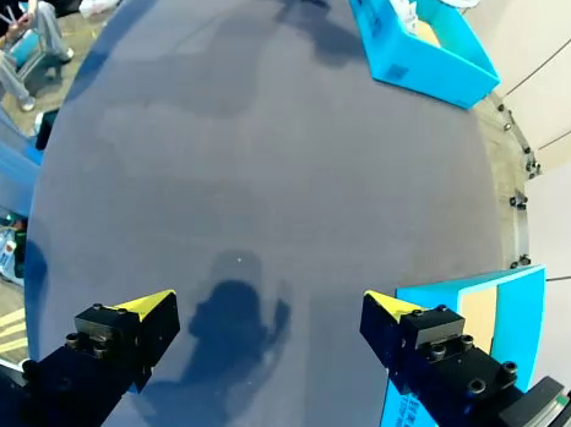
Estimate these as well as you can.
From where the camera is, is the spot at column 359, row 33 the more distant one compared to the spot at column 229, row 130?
Yes

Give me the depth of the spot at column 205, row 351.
31.3 centimetres

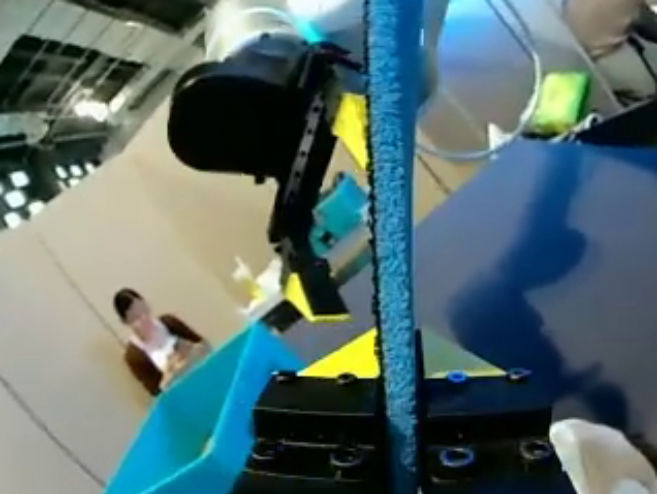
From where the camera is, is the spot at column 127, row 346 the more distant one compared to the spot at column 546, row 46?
Yes

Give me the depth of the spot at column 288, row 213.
28.1 centimetres

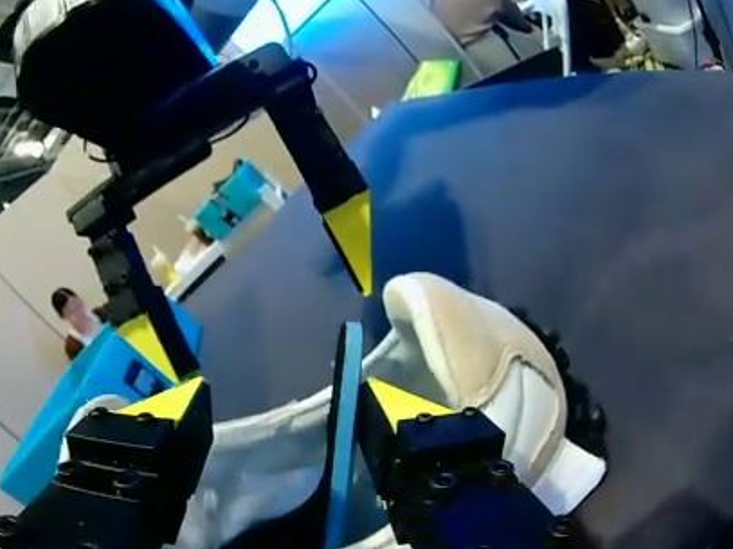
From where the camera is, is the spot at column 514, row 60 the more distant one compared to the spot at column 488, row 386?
Yes

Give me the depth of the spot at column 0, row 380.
124.4 centimetres

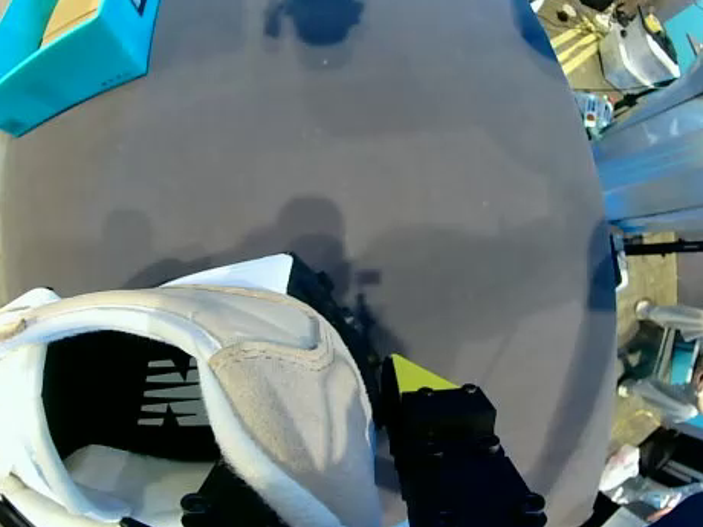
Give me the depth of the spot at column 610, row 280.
39.4 centimetres

